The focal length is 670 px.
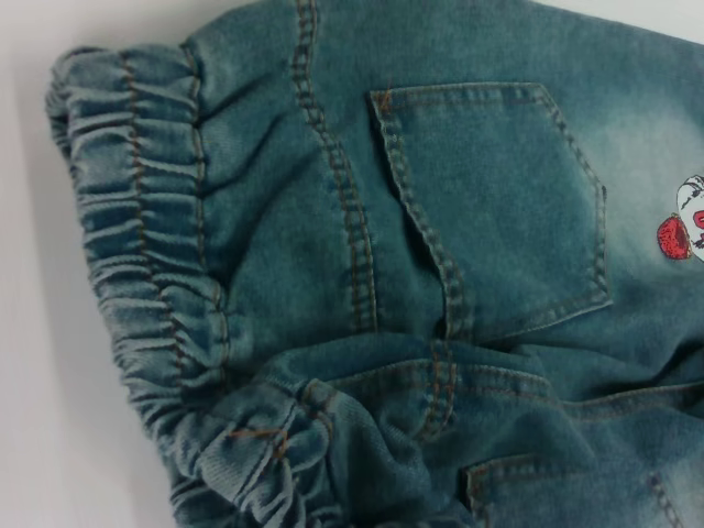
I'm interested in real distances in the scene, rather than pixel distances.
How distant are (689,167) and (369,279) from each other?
0.250 meters

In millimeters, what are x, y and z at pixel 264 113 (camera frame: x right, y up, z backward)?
(-28, 54, -237)

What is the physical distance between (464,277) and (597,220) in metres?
0.102

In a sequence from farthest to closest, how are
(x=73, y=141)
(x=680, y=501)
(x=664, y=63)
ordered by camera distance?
1. (x=664, y=63)
2. (x=680, y=501)
3. (x=73, y=141)

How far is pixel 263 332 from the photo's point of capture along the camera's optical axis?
223 millimetres

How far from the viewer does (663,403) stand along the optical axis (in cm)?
29.7

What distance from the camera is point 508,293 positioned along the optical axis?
0.939 ft

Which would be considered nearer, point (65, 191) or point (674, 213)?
point (65, 191)

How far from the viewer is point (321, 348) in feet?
0.768

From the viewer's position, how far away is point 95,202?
0.208m

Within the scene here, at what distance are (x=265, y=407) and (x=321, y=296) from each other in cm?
5.0

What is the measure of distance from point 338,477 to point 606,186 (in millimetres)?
222

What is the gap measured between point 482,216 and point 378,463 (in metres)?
0.129

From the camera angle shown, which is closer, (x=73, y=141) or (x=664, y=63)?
(x=73, y=141)

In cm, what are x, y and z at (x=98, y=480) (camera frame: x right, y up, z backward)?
(-7.4, -6.4, -20.5)

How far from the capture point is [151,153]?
21.4 centimetres

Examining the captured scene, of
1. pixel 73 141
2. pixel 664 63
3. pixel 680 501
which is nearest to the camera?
pixel 73 141

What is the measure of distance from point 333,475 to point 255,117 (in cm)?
12.3

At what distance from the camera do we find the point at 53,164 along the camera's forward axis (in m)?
0.214

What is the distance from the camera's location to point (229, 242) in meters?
0.222

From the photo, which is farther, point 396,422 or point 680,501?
point 680,501

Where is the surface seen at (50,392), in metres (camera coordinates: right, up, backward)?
(-0.088, -0.037, -0.202)

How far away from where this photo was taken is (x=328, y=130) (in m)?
0.252
